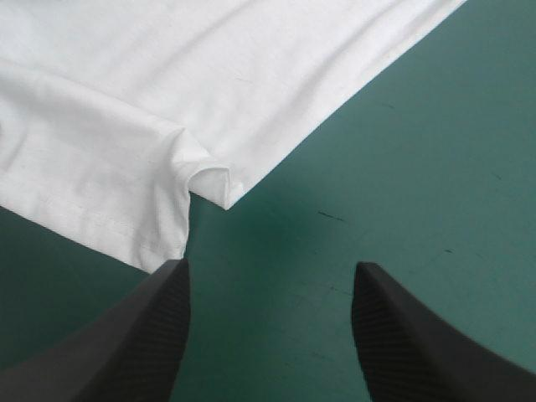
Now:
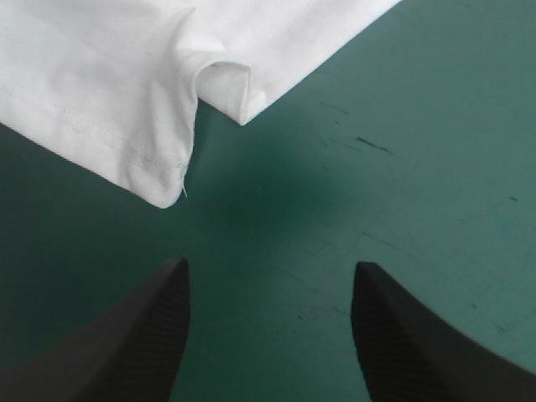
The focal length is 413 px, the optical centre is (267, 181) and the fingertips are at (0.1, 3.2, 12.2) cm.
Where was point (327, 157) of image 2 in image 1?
[296, 229]
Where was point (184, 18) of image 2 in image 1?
[177, 136]
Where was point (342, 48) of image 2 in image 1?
[298, 147]
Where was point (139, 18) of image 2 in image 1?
[143, 137]
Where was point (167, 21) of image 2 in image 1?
[164, 139]
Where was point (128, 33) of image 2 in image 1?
[135, 149]
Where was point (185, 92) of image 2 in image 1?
[180, 193]
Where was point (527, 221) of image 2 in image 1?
[462, 268]
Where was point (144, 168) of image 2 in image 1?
[152, 250]
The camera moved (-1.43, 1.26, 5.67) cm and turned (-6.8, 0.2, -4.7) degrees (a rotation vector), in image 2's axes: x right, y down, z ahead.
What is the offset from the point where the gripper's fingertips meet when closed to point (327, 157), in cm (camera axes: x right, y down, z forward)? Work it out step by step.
In image 1: (296, 229)
Lens distortion: small
Corrected for the turn = (296, 229) rotated by (6.8, -0.2, 4.7) degrees = (292, 182)
Parallax in x = 292 − 327 = -35 px
Pixels from centre = 292 − 267 = 25 px
Depth = (focal length × move right − pixels from centre × move ahead) / parallax = (413 × (-1.43) − 25 × 5.67) / (-35) = (-590.59 − 141.75) / (-35) = -732.34 / (-35) = 20.9 cm
Right of the camera = (x − centre x) × depth / focal length = (327 − 267) × 20.9 / 413 = 3.0 cm
Down from the camera = (y − centre y) × depth / focal length = (157 − 181) × 20.9 / 413 = -1.2 cm
From the fingertips = (right, down, depth) − fingertips = (3.0, -1.2, 20.9) − (0.1, 3.2, 12.2) = (2.9, -4.4, 8.7) cm
Between the fingers? no
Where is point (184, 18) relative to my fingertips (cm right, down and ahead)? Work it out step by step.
In image 1: (177, 136)
Lens distortion: small
Corrected for the turn = (177, 136) rotated by (6.8, -0.2, 4.7) degrees = (180, 78)
Parallax in y = 78 − 18 = 60 px
Pixels from centre = 78 − 181 = -103 px
Depth = (focal length × move down − pixels from centre × move ahead) / parallax = (413 × 1.26 − (-103) × 5.67) / 60 = (520.38 − (-584.01)) / 60 = 1104.39 / 60 = 18.4 cm
Right of the camera = (x − centre x) × depth / focal length = (184 − 267) × 18.4 / 413 = -3.7 cm
Down from the camera = (y − centre y) × depth / focal length = (18 − 181) × 18.4 / 413 = -7.3 cm
From the fingertips = (right, down, depth) − fingertips = (-3.7, -7.3, 18.4) − (0.1, 3.2, 12.2) = (-3.8, -10.5, 6.2) cm
Between the fingers? no
